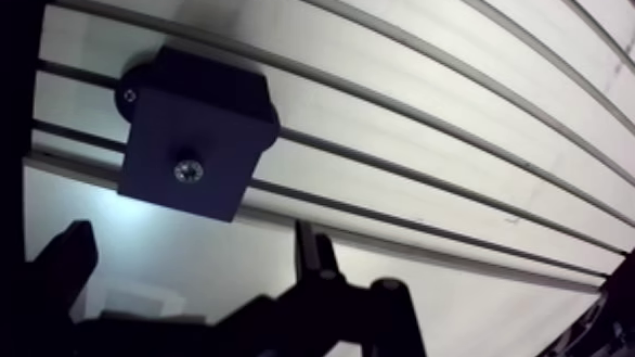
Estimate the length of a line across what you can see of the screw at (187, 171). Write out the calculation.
Real size ≈ 1.6 cm
Edges: (175, 171), (203, 171)
Size in the image = 203 − 175 = 28 px
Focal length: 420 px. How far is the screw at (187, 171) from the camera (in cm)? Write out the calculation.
Distance = focal length × real size / size in the image = 420 × 1.6 / 28 = 24.0 cm
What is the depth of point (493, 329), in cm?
49.4
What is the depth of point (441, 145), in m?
0.32
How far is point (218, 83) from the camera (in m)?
0.24
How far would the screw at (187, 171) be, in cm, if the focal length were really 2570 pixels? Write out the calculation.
Distance = focal length × real size / size in the image = 2570 × 1.6 / 28 = 146.9 cm
